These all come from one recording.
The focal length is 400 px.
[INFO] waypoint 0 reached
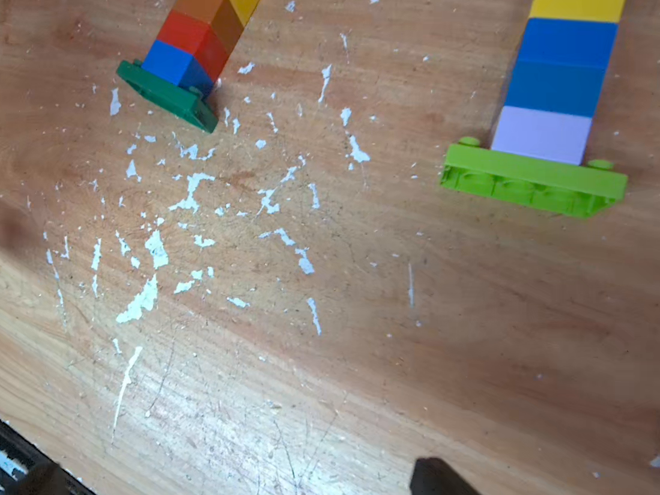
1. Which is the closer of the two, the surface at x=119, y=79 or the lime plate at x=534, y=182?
the lime plate at x=534, y=182
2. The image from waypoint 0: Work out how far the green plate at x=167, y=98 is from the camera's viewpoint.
8.8 inches
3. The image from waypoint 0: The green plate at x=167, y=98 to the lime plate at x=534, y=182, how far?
7.4 inches
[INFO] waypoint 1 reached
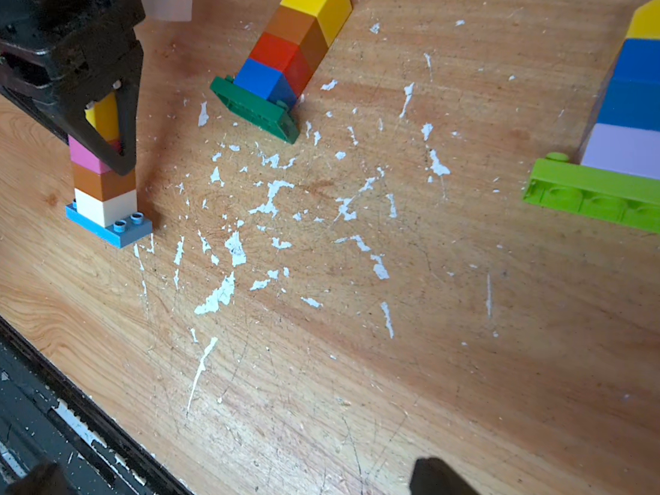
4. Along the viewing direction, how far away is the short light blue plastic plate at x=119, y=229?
10.9 inches
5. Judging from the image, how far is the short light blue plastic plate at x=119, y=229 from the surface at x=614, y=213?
11.4 inches
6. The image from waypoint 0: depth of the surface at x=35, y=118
10.9 inches
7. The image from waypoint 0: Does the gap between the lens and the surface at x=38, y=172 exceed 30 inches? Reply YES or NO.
NO
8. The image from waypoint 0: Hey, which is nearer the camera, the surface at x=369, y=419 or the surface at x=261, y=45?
the surface at x=369, y=419
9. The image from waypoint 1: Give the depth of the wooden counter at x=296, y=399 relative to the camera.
9.6 inches
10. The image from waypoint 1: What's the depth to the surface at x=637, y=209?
8.4 inches
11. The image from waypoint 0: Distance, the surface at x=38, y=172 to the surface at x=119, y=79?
3.6 inches
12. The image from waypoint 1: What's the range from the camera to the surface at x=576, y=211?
9.1 inches
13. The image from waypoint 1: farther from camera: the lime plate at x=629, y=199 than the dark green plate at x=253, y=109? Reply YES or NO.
NO
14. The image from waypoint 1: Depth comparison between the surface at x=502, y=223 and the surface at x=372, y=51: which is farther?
the surface at x=372, y=51
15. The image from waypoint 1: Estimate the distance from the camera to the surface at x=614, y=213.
8.7 inches
